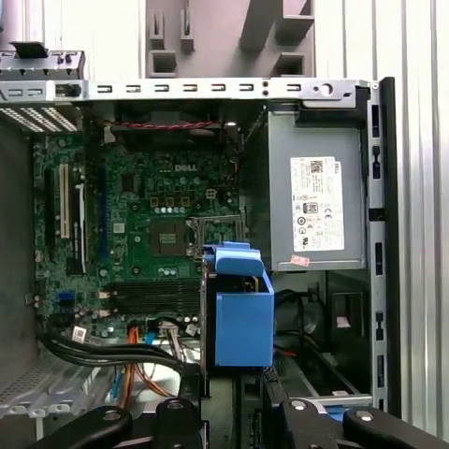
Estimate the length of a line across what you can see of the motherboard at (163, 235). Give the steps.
True size ≈ 24.5 cm
Endpoints: (35, 237), (243, 234)
Size in pixels = √((243 − 35)² + (237 − 234)²) = 208 px
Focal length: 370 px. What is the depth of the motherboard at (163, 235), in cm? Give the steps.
Distance = focal length × true size / size in pixels = 370 × 24.5 / 208 = 43.6 cm
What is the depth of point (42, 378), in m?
0.372
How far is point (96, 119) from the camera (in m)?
0.380
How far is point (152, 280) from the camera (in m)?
0.440
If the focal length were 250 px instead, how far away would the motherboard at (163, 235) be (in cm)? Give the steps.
Distance = focal length × true size / size in pixels = 250 × 24.5 / 208 = 29.4 cm
